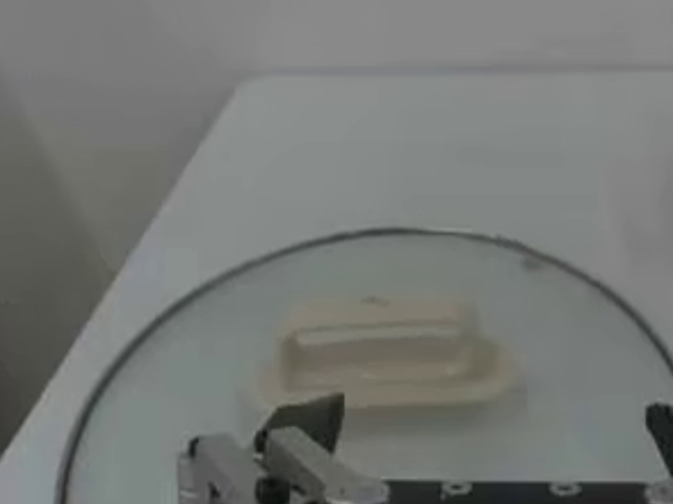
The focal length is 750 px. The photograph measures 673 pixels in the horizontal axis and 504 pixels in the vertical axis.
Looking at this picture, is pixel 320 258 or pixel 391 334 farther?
pixel 320 258

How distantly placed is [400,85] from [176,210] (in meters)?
0.226

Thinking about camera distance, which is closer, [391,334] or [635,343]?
[391,334]

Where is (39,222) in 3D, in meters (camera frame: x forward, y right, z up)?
(0.799, -0.289, 0.030)

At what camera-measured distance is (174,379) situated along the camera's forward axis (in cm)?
38.0

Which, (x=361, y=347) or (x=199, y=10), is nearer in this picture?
(x=361, y=347)

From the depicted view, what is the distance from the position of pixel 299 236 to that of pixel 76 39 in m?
0.332

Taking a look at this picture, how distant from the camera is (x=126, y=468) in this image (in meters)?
0.341

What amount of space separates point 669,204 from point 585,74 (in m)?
0.201

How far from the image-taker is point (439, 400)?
313mm

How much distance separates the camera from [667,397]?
1.082ft

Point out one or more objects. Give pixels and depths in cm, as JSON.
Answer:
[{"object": "pale cream oblong handle", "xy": [388, 354], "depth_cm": 31.5}]

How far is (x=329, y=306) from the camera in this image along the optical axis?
1.056ft

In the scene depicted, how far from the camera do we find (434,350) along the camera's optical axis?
12.33 inches

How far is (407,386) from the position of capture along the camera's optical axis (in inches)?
12.42

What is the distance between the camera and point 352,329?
1.025 ft

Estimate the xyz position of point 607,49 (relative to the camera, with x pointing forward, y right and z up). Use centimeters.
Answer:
(61.1, 23.2, 17.4)

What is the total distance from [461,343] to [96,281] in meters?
0.602
